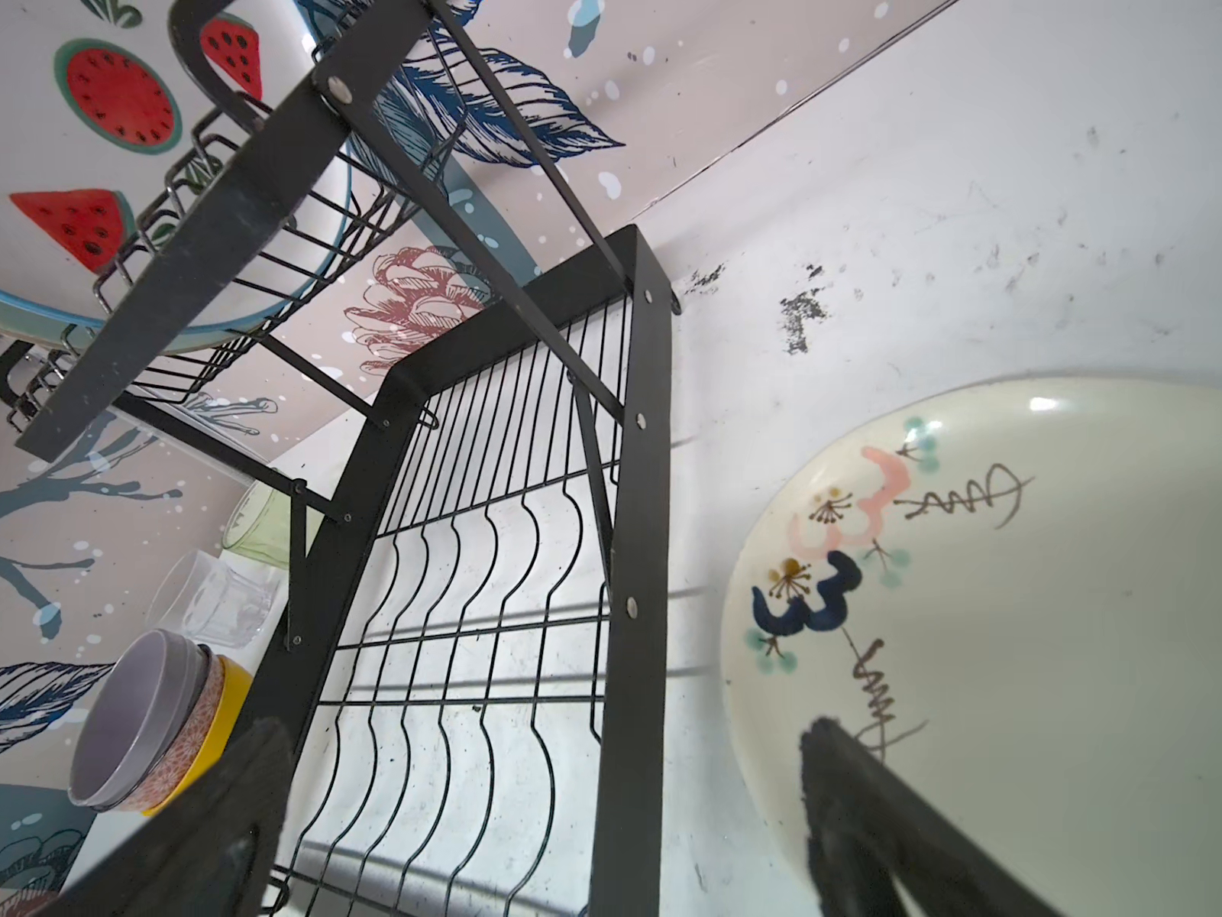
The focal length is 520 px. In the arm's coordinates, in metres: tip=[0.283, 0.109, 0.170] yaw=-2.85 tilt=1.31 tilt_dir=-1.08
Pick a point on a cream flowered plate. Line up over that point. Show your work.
Cream flowered plate: pixel (1046, 635)
Spot straight below the gripper: (792, 850)
Gap right in the picture ≈ 0.096 m
Gap up in the picture ≈ 0.046 m
Picture right, in the arm's axes = (cos(yaw), sin(yaw)) = (cos(-2.85), sin(-2.85)) = (-0.958, -0.287)
Picture up, in the arm's axes = (-sin(yaw), cos(yaw)) = (0.287, -0.958)
Move = gap right × picture right + gap up × picture up = 0.096 × (-0.958, -0.287) + 0.046 × (0.287, -0.958) = (-0.079, -0.072) m
Target = tip + move = (0.283, 0.109) + (-0.079, -0.072) = (0.204, 0.037) m
Distance to move = √((-0.079)² + (-0.072)²) = 0.107 m
Lined up before the move (within 0.02 m)? 0.107 ≥ 0.02, so no
